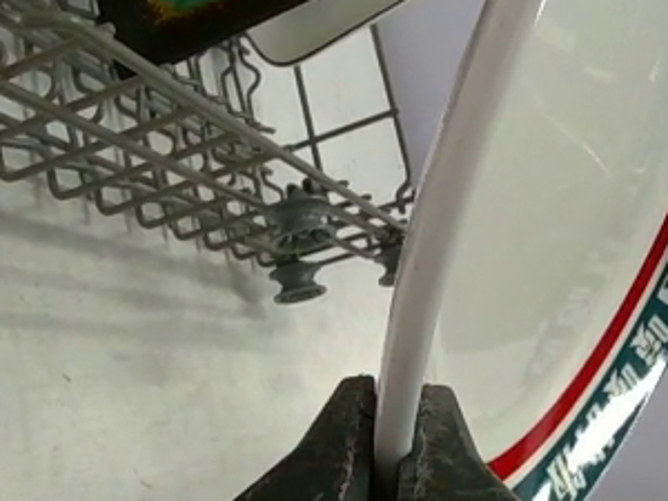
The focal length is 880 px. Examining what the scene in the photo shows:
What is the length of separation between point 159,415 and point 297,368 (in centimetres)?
15.1

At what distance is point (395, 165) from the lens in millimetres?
881

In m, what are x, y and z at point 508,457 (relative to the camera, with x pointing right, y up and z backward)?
(0.040, -0.047, -0.195)

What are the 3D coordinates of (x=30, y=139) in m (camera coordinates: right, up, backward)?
(-0.117, 0.043, -0.357)

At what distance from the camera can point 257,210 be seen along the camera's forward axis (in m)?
0.400

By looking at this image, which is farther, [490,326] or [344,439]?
[490,326]

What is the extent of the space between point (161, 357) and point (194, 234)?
0.242 ft

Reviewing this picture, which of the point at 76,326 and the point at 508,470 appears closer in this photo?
the point at 508,470

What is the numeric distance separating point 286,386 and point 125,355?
14.5 centimetres

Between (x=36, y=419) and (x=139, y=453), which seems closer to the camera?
(x=36, y=419)

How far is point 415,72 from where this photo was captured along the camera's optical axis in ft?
3.175

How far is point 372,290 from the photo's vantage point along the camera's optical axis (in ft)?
2.292

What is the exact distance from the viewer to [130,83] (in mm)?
276

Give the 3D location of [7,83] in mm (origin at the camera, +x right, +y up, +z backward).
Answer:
(-92, 47, -263)

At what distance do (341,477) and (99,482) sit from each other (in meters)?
0.263

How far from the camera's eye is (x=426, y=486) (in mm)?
93

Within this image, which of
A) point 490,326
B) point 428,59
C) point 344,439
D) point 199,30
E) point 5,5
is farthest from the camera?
point 428,59

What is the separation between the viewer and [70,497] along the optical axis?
12.64 inches

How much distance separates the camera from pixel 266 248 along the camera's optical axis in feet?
1.551

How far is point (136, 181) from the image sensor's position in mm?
410

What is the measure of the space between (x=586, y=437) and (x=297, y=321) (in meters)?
0.335

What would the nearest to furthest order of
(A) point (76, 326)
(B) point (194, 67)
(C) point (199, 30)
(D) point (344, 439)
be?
(D) point (344, 439), (A) point (76, 326), (C) point (199, 30), (B) point (194, 67)

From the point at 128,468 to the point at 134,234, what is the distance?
0.361 ft
